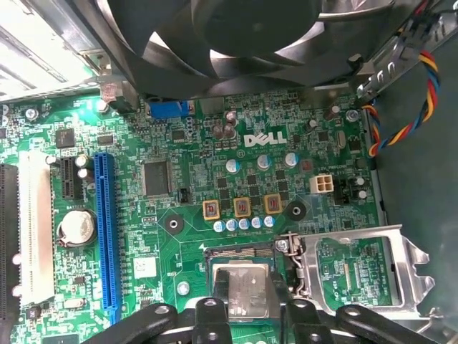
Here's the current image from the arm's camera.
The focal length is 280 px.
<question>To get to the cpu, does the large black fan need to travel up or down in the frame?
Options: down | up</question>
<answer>down</answer>
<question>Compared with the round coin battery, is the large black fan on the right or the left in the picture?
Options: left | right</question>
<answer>right</answer>
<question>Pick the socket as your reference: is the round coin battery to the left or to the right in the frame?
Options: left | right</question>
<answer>left</answer>
